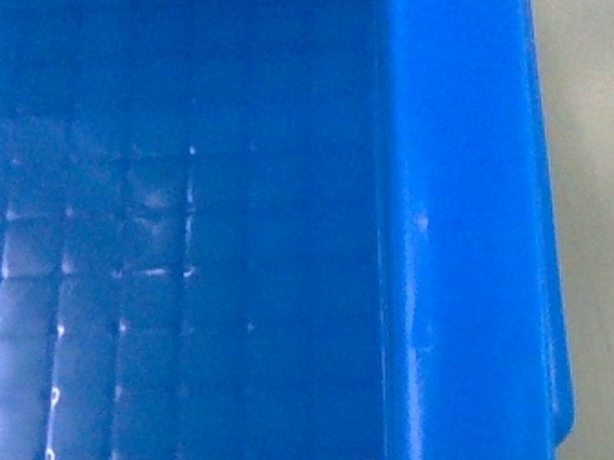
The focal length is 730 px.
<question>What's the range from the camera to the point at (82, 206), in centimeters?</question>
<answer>About 26.6 cm.</answer>
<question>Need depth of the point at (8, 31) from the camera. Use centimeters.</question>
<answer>About 29.4 cm.</answer>
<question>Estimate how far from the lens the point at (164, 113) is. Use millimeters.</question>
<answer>About 275 mm.</answer>
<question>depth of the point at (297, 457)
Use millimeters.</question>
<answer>About 224 mm.</answer>
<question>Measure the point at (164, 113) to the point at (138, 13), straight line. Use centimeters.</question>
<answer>About 4.3 cm.</answer>
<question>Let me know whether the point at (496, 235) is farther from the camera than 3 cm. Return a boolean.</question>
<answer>True</answer>
